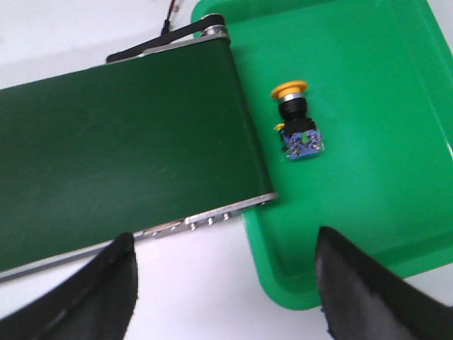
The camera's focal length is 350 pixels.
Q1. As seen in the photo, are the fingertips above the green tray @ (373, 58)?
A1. no

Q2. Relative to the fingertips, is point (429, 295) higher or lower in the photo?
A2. lower

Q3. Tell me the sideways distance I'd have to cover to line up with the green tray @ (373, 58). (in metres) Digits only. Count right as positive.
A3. 0.164

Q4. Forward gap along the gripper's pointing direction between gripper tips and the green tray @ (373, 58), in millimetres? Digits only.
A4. 319

